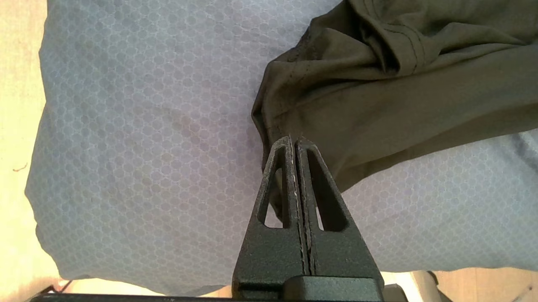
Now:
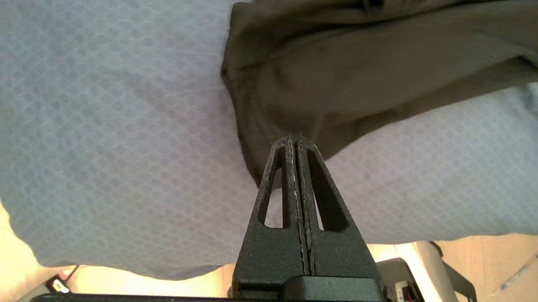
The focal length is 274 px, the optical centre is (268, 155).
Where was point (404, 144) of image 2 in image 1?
[409, 182]
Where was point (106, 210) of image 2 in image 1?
[135, 230]
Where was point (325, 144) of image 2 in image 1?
[341, 180]
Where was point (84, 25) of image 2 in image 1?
[133, 65]
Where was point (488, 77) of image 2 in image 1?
[484, 128]
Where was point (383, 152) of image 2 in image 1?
[390, 188]
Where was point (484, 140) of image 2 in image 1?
[480, 181]
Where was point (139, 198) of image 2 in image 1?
[167, 220]
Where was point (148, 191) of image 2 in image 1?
[176, 215]
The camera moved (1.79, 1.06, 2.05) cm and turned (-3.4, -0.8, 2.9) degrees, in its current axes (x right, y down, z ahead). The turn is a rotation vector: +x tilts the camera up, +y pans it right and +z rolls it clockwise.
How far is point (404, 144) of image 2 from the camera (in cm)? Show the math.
Match in image 1: (409, 182)
Lens distortion: small
Corrected for the turn = (409, 182) rotated by (3.4, 0.8, -2.9) degrees = (414, 159)
Parallax in y = 159 − 144 = 15 px
Pixels from centre = 159 − 155 = 4 px
Depth = (focal length × move down − pixels from centre × move ahead) ÷ parallax = (274 × 1.06 − 4 × 2.05) ÷ 15 = (290.44 − 8.2) ÷ 15 = 282.24 ÷ 15 = 18.8 cm
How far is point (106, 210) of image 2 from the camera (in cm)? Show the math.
Match in image 1: (135, 230)
Lens distortion: small
Corrected for the turn = (135, 230) rotated by (3.4, 0.8, -2.9) degrees = (145, 219)
Parallax in x = 145 − 106 = 39 px
Pixels from centre = 145 − 268 = -123 px
Depth = (focal length × move right − pixels from centre × move ahead) ÷ parallax = (274 × 1.79 − (-123) × 2.05) ÷ 39 = (490.46 − (-252.15)) ÷ 39 = 742.61 ÷ 39 = 19.0 cm
